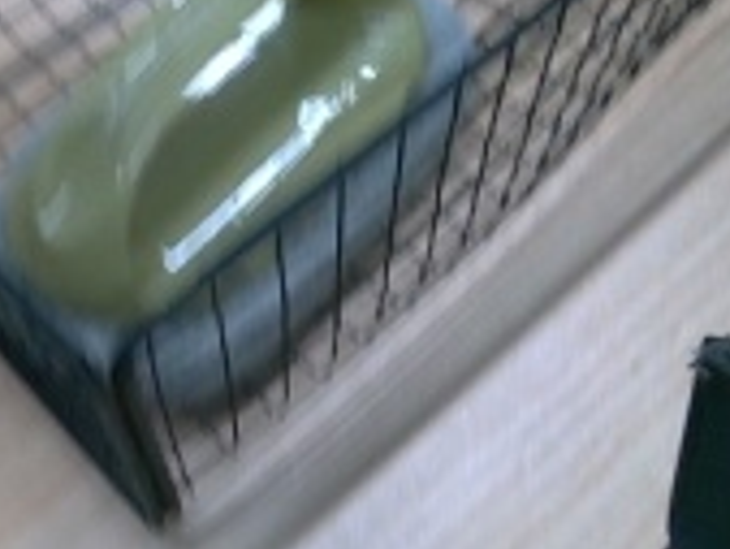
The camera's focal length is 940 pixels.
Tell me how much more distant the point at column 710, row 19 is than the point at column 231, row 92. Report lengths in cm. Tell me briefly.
8.0 cm, approximately.
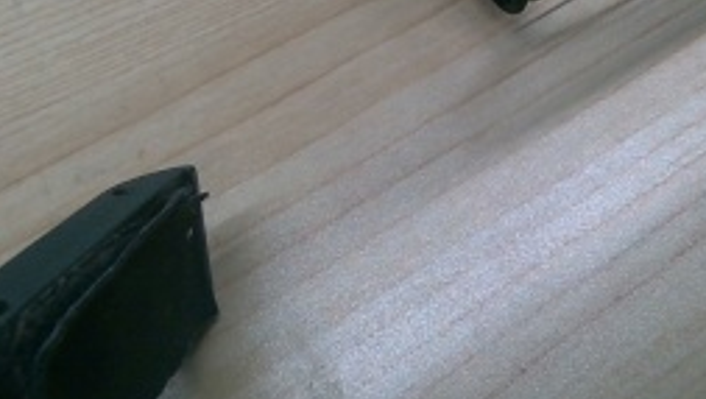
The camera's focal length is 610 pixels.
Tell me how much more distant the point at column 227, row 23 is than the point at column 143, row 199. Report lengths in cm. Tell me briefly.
4.8 cm, approximately.
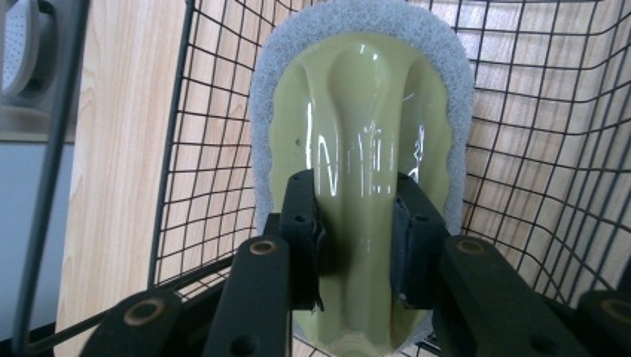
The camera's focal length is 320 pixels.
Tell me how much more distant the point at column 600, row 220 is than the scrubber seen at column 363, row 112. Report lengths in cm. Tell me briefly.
4.8 cm, approximately.
